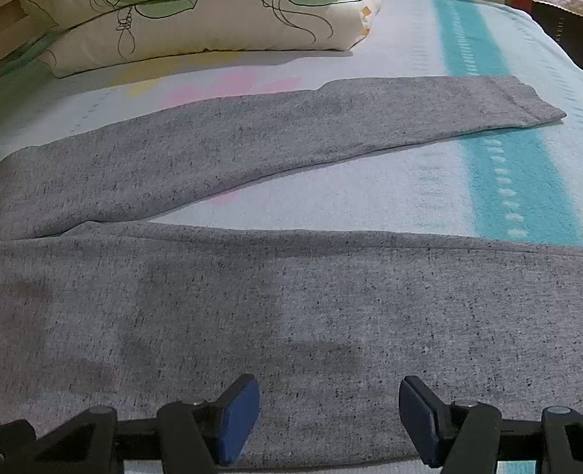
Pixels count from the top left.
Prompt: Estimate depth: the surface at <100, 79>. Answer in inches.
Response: 27.3

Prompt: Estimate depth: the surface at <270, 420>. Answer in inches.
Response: 9.5

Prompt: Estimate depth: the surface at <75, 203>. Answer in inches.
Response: 15.3

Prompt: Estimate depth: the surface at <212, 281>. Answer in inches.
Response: 12.5

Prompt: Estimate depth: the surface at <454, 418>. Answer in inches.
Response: 3.4

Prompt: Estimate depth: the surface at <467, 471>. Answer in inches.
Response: 2.3

